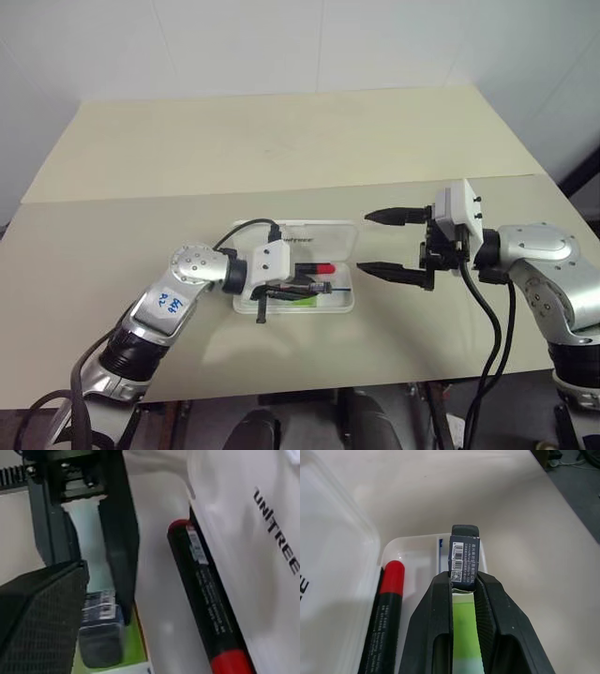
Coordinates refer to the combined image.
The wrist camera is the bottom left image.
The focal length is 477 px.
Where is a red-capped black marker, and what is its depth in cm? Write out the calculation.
Position in the image: (211, 615)
Endpoints: (198, 628), (232, 614)
Size in the image = √((232 - 198)² + (628 - 614)²) = 37 px
Real size ≈ 1.8 cm
Depth = focal length · real size / size in the image = 477 · 1.8 / 37 = 23.2 cm
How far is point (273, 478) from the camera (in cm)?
21.3
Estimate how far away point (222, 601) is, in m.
0.238
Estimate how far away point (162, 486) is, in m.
0.312
